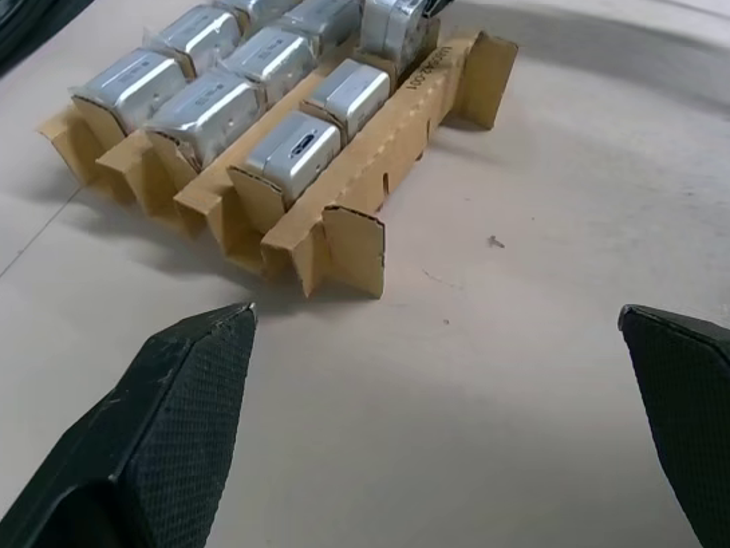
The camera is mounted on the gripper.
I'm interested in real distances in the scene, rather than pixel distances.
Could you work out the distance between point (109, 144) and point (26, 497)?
roughly 0.236 m
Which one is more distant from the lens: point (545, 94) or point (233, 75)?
Point (545, 94), I'd say.
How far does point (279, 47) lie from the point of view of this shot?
I'd estimate 0.259 m.
